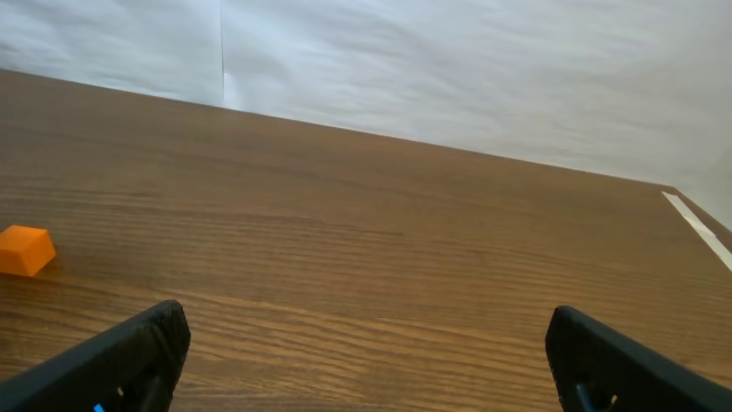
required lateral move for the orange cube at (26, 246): Left
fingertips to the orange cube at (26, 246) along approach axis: 13.1 cm
